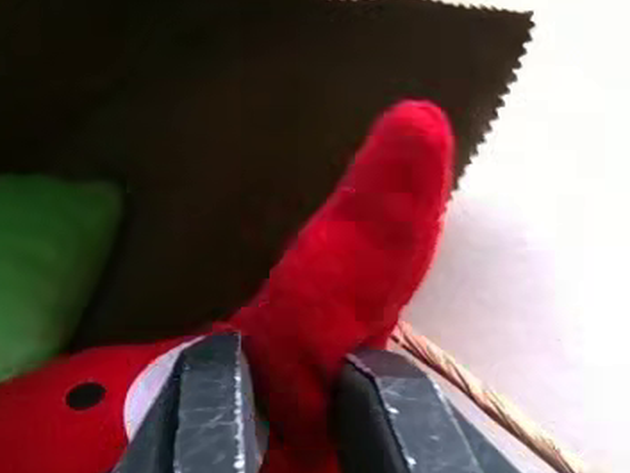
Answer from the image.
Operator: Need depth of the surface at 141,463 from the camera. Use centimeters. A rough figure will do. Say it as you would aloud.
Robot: seven centimetres
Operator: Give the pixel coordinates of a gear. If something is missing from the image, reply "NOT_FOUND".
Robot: NOT_FOUND
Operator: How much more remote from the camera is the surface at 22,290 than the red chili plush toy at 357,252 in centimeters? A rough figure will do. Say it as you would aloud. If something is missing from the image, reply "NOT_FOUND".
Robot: six centimetres
